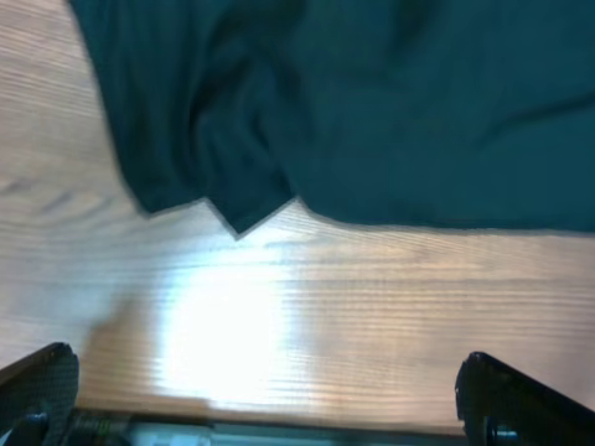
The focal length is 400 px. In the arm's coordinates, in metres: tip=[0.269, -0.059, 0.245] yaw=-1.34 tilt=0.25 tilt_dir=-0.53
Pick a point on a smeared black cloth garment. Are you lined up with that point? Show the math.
Smeared black cloth garment: at (440, 113)
Where the gripper would land: (217, 181)
Gap right in the picture ≈ 0.191 m
Gap up in the picture ≈ 0.058 m
Picture right, in the arm's axes = (cos(yaw), sin(yaw)) = (cos(-1.34), sin(-1.34)) = (0.229, -0.973)
Picture up, in the arm's axes = (-sin(yaw), cos(yaw)) = (0.973, 0.229)
Move = gap right × picture right + gap up × picture up = 0.191 × (0.229, -0.973) + 0.058 × (0.973, 0.229) = (0.100, -0.173) m
Target = tip + move = (0.269, -0.059) + (0.100, -0.173) = (0.369, -0.232) m
Length of the move = √(0.100² + (-0.173)²) = 0.200 m
Lined up (within 0.02 m)? 0.200 ≥ 0.02, so no
